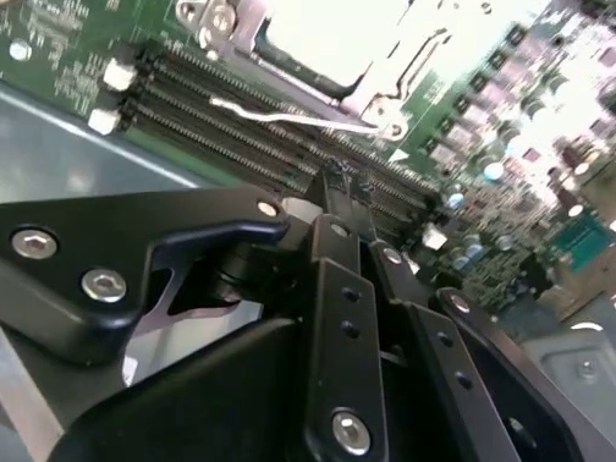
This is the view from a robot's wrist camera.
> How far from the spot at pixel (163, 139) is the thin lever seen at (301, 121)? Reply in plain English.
About 0.060 metres apart.
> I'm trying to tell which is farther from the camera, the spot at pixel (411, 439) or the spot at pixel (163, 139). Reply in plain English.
The spot at pixel (163, 139) is farther.
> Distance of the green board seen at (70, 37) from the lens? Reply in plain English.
The camera is 0.183 metres from the green board seen at (70, 37).
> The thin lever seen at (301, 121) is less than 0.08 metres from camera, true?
No.
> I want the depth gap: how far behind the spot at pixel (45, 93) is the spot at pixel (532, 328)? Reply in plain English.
The spot at pixel (532, 328) is 0.044 metres farther back.
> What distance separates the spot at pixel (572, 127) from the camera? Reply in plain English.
Roughly 0.204 metres.
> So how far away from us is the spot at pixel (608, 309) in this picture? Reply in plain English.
Around 0.213 metres.
